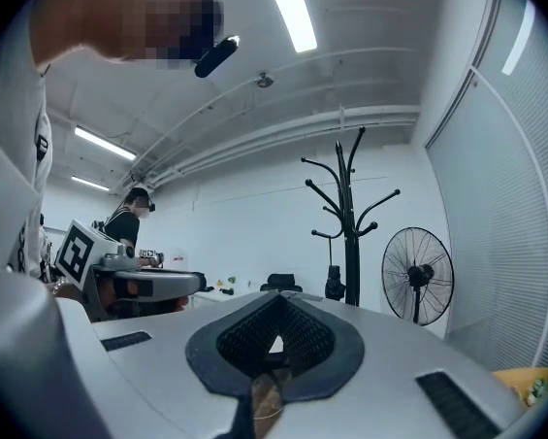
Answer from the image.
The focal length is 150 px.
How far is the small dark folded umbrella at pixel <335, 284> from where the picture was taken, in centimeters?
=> Approximately 45.3 cm.
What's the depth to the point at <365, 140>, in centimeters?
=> 171.1 cm from the camera.
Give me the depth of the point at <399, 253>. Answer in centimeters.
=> 95.6 cm or so.
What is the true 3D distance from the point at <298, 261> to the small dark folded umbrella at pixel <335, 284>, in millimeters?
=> Roughly 1293 mm.
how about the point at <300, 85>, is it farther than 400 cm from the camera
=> no
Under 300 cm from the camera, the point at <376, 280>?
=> yes
